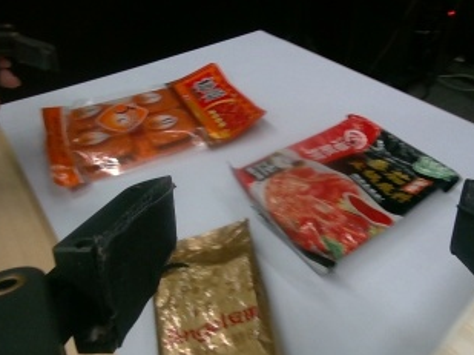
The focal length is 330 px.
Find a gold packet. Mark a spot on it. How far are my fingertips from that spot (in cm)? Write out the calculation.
Where the fingertips would meet: at (306, 198), depth ≈ 11.2 cm
Gold packet: at (212, 306), depth ≈ 24.2 cm
Forward = object depth - fingertip depth = 24.2 - 11.2 = 13.0 cm
Right of the fingertips ≈ -5.8 cm
Down from the fingertips ≈ 8.6 cm
Total distance = sqrt(forward^2 + right^2 + down^2) = sqrt(13.0^2 + (-5.8)^2 + 8.6^2) = 16.6 cm
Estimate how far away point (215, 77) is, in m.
0.53
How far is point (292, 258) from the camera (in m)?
0.30
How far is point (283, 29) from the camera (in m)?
1.64
